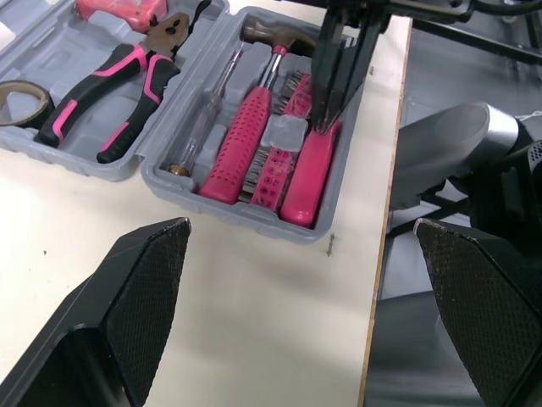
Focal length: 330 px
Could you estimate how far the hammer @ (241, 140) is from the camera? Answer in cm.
21.9 cm
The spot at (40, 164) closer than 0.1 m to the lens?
no
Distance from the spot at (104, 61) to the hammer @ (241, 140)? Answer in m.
0.122 m
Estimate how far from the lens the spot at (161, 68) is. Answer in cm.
24.0 cm
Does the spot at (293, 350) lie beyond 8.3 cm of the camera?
yes
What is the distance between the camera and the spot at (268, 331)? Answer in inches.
7.1 in
